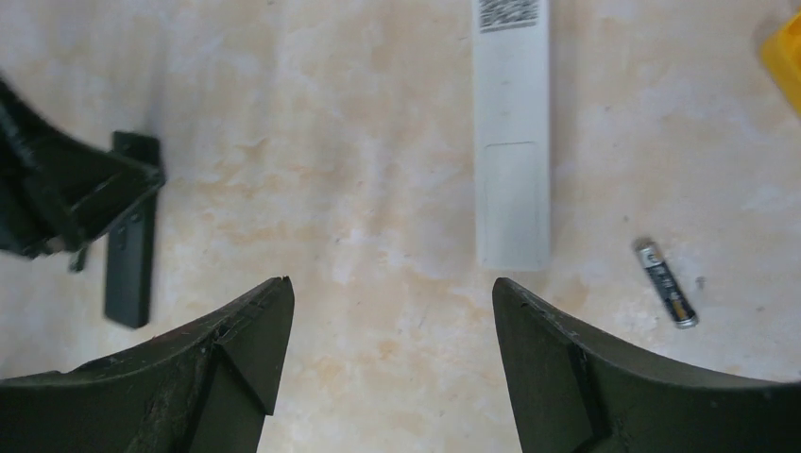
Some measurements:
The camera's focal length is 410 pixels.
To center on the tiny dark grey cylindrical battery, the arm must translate right.
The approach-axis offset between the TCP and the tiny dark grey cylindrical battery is thirty-two millimetres.
